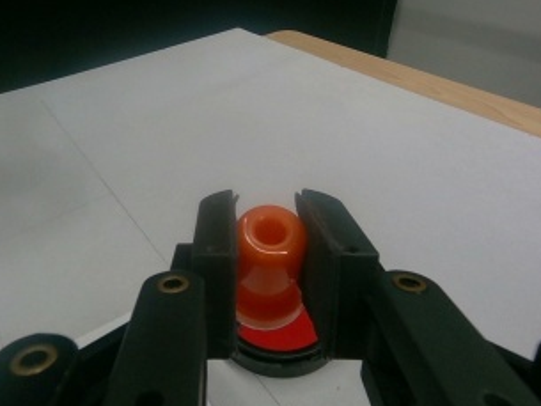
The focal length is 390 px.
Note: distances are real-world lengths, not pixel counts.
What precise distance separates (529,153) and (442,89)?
15.2 centimetres

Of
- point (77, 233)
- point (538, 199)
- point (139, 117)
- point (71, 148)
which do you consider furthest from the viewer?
point (139, 117)

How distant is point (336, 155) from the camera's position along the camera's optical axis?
309 mm

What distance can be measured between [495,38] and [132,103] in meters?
1.486

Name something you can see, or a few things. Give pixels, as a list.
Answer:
- small orange bottle [268,261]

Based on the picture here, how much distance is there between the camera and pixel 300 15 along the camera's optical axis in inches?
38.07

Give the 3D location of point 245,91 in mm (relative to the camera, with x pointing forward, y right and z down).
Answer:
(395, -26, -115)

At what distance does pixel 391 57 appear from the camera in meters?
1.692

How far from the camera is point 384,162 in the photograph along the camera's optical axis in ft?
0.993

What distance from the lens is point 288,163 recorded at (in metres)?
0.299

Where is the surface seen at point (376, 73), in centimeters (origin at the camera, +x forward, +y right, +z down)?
(46.7, 12.4, -15.3)

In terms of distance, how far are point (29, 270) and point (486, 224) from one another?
280 mm

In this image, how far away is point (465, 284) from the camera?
0.706 feet

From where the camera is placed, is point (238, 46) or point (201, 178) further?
point (238, 46)

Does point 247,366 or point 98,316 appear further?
point 98,316

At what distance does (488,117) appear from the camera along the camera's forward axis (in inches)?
15.45

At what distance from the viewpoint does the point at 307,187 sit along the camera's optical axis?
27.8 cm

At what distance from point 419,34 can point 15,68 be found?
5.045 ft
